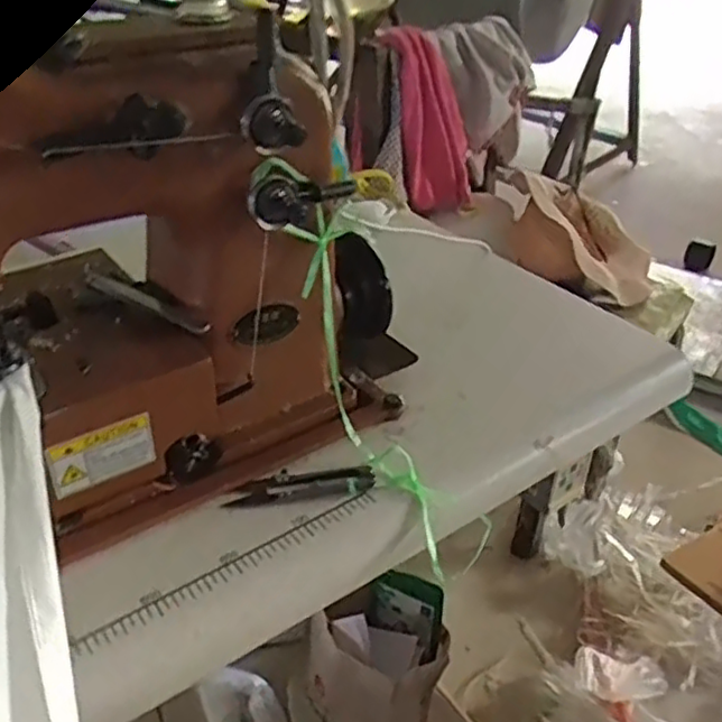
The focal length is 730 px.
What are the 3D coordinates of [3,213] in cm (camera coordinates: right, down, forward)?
(-18.6, -7.7, 38.0)

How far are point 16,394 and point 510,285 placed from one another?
483mm

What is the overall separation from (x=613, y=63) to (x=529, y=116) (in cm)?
35.8

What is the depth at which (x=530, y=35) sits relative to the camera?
265.9cm

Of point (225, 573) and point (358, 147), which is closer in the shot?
point (225, 573)

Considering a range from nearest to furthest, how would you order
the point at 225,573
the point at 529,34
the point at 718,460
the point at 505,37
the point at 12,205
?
the point at 12,205, the point at 225,573, the point at 505,37, the point at 718,460, the point at 529,34

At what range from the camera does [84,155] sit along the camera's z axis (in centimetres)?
37.6

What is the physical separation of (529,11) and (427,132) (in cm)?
158.4

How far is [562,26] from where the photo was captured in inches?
99.90

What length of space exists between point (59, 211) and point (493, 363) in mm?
460

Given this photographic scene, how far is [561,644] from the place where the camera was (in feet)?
4.071

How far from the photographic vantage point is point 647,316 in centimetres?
130.2

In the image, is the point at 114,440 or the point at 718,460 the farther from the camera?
the point at 718,460

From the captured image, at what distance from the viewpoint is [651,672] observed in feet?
3.633

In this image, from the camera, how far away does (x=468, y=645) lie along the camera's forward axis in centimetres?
121.9

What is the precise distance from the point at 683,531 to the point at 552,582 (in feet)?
0.934

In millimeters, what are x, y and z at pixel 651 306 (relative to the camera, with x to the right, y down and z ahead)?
(527, -99, 1322)

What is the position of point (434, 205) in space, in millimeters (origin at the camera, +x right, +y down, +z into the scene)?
(131, -276, 1297)

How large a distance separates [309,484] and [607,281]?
2.808ft

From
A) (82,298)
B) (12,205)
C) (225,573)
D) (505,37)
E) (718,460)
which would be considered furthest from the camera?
(718,460)

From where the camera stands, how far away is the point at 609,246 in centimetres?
136.1

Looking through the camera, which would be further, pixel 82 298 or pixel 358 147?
pixel 358 147

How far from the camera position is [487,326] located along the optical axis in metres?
0.733
